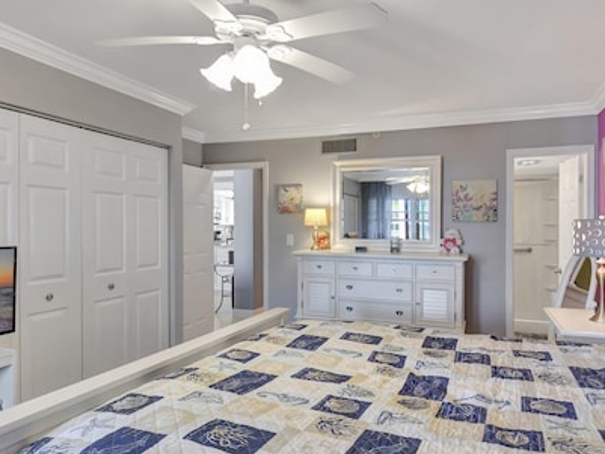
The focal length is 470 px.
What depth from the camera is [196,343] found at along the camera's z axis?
2160mm

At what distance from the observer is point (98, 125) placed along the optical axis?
3350mm

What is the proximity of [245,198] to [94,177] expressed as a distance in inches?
121

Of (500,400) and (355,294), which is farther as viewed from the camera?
(355,294)

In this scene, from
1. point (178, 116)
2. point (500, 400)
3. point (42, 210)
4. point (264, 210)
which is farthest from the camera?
point (264, 210)

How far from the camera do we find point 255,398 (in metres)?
1.51

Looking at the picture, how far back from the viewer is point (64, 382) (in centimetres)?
303

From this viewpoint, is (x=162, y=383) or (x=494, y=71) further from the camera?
(x=494, y=71)

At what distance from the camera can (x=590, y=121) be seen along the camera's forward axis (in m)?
4.03

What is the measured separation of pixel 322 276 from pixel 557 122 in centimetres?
247

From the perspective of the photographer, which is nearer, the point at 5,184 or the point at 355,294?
the point at 5,184

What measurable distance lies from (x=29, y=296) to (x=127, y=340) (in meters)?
0.90

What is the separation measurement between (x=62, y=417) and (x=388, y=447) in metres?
0.97

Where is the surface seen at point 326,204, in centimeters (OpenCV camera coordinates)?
(25, -23, 497)

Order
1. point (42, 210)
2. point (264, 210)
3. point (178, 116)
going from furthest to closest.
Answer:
point (264, 210), point (178, 116), point (42, 210)

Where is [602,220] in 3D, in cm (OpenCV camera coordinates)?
(179, -3, 282)

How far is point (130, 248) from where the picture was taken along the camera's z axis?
143 inches

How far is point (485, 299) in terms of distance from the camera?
14.2 ft

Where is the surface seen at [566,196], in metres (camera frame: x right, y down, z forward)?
(2.65, -0.29, 4.77)

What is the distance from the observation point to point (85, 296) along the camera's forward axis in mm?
3229

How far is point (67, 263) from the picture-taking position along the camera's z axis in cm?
310

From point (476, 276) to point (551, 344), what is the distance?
2250 millimetres

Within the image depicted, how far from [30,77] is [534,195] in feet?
17.9
